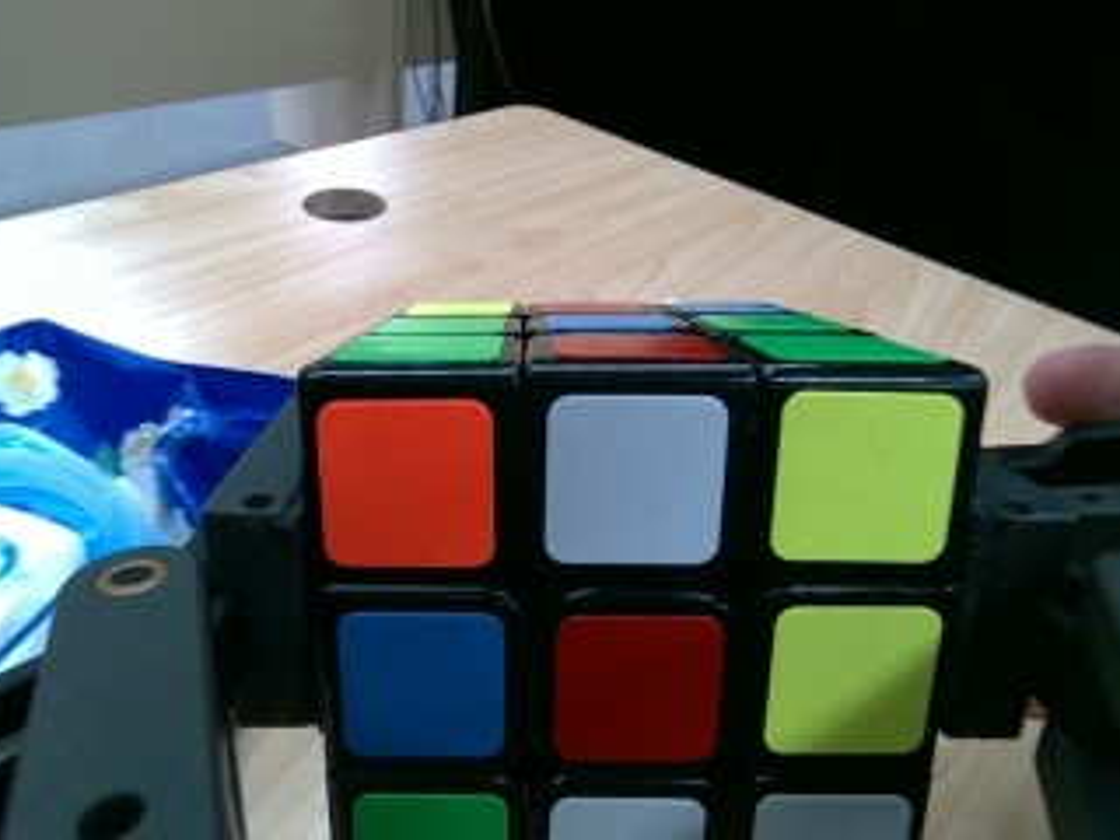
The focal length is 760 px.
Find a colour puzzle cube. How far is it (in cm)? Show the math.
Position in the image: (638, 491)
Endpoints: (309, 570), (960, 570)
Span in pixels = 960 - 309 = 651 px
True span ≈ 6.0 cm
Depth = focal length × true span / span in pixels = 760 × 6.0 / 651 = 7.0 cm
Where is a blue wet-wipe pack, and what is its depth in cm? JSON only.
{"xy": [47, 456], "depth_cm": 22.6}
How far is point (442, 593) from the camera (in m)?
0.072
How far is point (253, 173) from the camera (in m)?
0.476
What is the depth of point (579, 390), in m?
0.067
